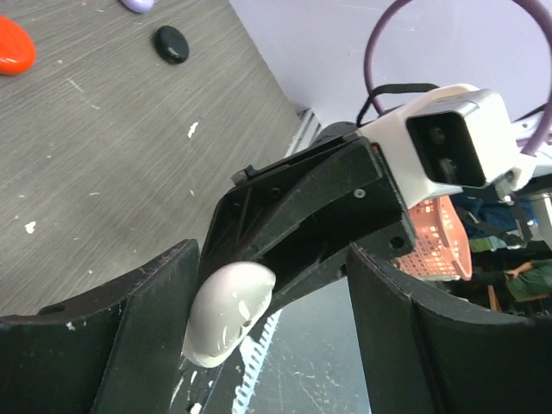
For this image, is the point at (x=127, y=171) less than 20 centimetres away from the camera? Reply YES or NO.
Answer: NO.
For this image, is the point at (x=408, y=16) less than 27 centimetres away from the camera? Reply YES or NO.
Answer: NO.
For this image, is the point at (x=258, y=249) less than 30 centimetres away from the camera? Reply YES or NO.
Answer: YES.
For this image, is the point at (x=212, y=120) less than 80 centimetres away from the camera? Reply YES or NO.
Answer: YES.
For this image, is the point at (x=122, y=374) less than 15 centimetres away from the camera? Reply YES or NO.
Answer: YES.
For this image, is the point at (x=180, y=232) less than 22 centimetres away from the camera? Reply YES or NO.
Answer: NO.
